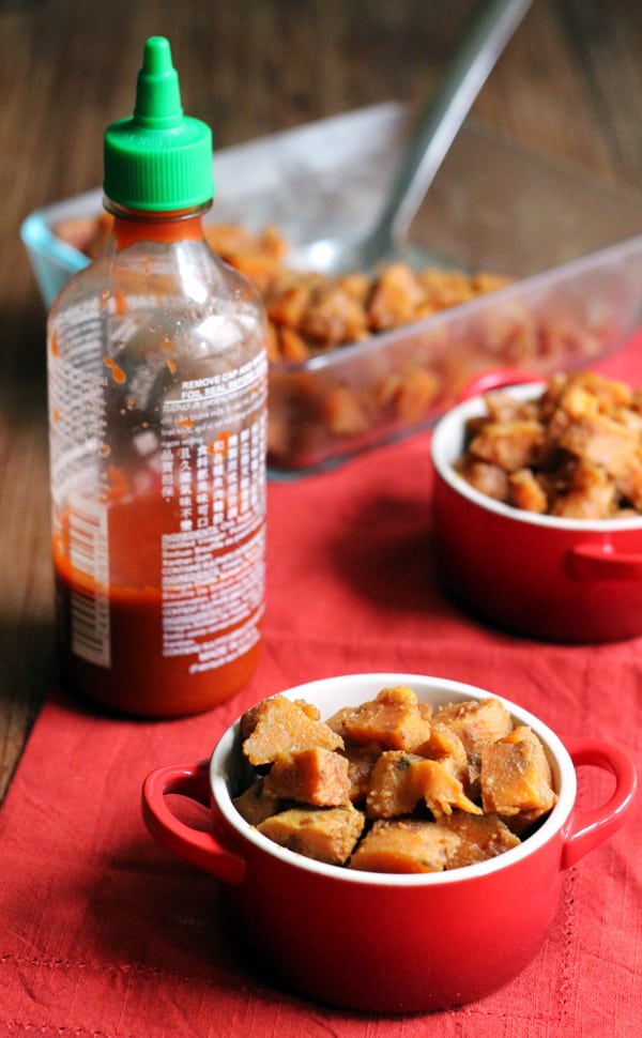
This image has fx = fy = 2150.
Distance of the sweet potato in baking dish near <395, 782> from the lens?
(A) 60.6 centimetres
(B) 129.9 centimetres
A
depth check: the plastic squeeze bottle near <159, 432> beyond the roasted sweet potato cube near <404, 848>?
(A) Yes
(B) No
A
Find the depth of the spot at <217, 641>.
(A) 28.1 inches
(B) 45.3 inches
A
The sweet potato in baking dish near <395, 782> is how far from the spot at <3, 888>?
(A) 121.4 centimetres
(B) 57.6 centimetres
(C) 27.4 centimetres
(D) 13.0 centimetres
D
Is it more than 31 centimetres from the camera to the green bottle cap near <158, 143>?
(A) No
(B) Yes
B
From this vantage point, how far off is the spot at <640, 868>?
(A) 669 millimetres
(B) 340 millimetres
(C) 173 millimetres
A
